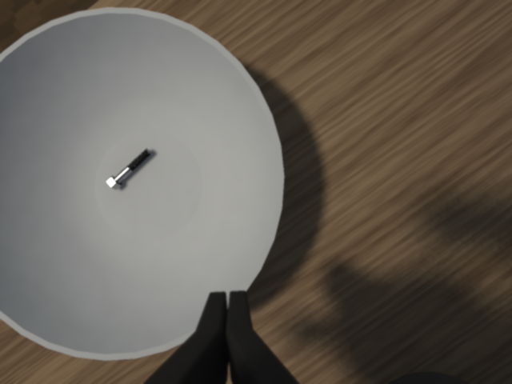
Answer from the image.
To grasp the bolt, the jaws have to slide left.
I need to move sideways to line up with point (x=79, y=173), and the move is 10.4 cm left.
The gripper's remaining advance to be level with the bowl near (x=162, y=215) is 9.5 cm.
